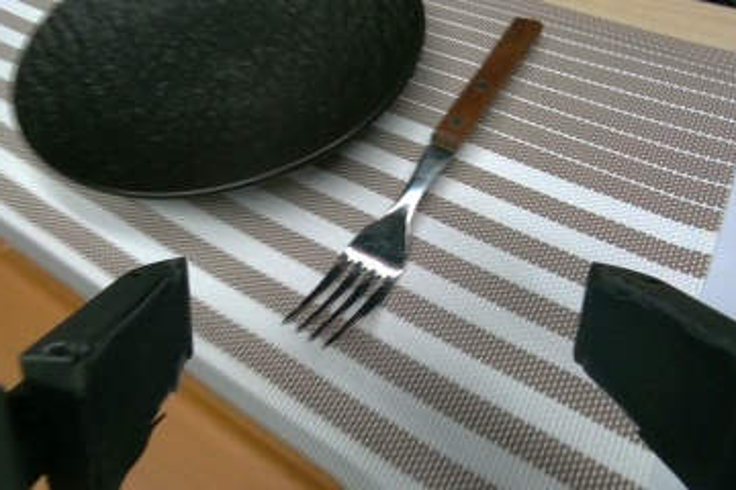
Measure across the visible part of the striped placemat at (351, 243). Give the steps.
Actual size ≈ 28.9 cm
Edges: (19, 243), (714, 243)
Size in pixels = 714 - 19 = 695 px
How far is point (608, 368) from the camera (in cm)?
8.7
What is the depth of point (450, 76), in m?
0.23
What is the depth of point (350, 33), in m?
0.23
